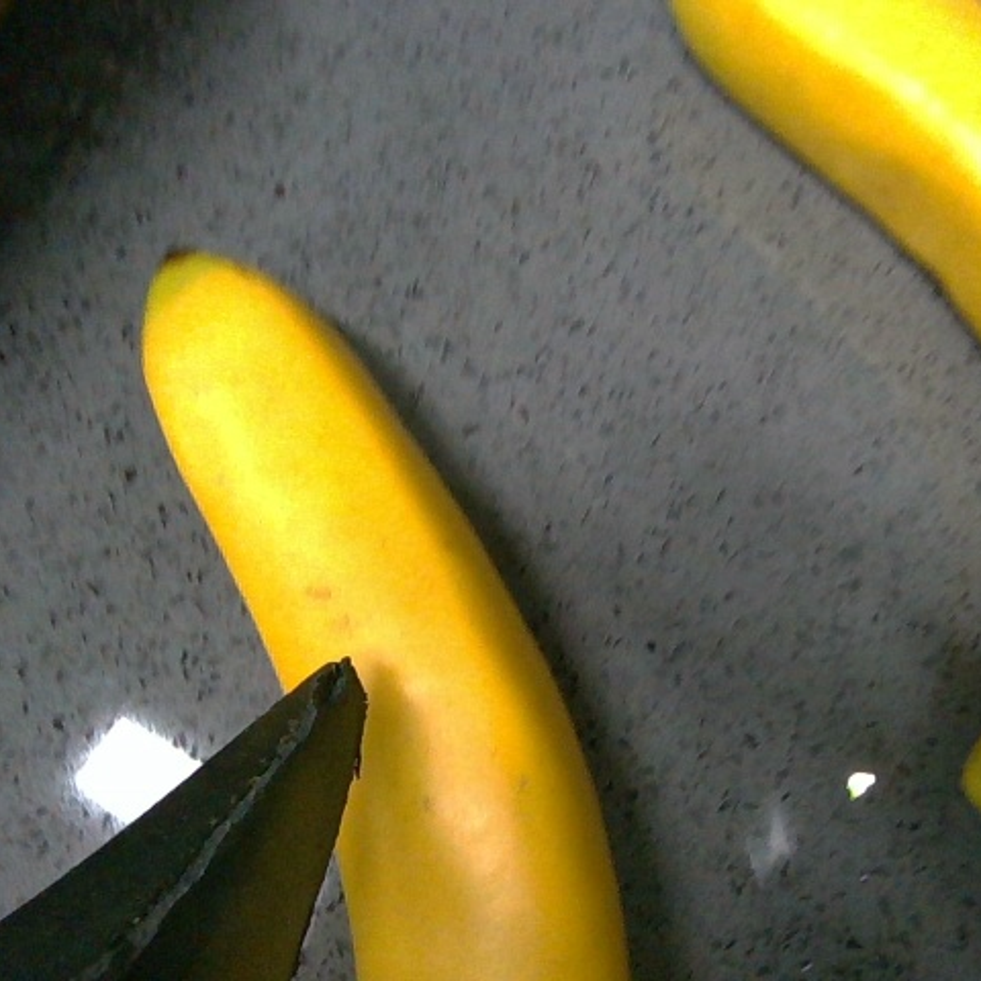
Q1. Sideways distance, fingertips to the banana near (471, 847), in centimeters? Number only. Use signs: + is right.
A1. -2.6

